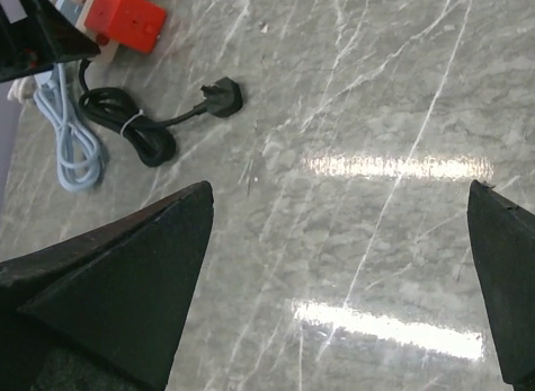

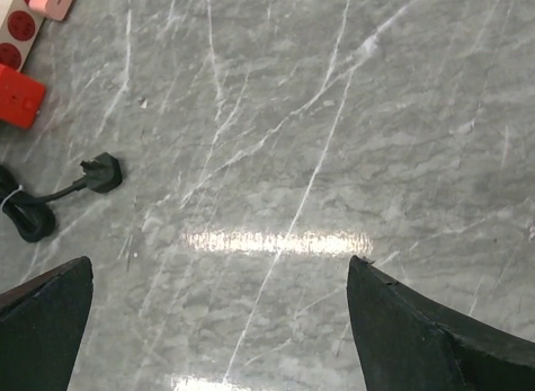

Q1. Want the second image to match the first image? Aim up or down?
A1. down

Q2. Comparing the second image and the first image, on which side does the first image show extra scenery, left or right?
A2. left

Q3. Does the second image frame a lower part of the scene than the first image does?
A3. no

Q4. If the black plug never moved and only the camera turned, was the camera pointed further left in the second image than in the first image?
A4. no

